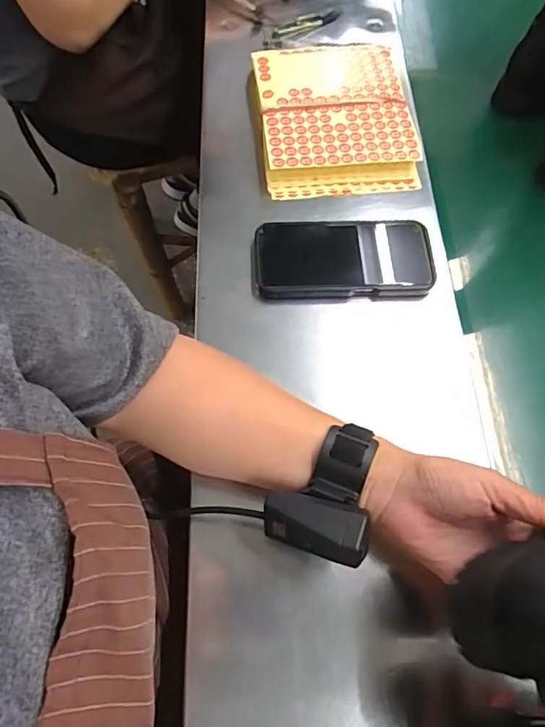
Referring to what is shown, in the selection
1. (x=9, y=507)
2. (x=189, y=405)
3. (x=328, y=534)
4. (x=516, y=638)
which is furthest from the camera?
(x=189, y=405)

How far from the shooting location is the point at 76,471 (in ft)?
0.816

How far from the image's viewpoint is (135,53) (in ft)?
2.346

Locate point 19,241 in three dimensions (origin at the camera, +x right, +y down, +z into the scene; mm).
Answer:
(-144, -69, 286)

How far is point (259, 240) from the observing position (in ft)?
1.590

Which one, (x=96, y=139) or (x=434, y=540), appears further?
(x=96, y=139)

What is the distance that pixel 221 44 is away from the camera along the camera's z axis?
673mm

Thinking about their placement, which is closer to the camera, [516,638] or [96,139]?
[516,638]

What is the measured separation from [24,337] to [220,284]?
239mm

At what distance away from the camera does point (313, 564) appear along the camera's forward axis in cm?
41.2

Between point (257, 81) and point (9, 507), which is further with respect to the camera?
point (257, 81)

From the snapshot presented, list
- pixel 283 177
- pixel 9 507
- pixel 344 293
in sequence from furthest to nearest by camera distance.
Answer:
pixel 283 177 > pixel 344 293 > pixel 9 507

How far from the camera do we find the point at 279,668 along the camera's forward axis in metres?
0.712

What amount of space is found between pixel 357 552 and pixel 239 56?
0.651 meters

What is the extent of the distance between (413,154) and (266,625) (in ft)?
2.164

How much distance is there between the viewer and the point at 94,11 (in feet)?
1.870

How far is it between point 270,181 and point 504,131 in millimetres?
332

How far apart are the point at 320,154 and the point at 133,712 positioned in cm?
48.4

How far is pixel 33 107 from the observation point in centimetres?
75.7

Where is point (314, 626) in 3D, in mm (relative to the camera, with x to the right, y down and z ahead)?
(62, 385, 735)

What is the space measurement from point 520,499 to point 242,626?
1.843 ft

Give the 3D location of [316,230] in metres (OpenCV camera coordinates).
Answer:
(0.042, -0.129, 0.488)

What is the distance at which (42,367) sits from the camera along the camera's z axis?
27.7cm
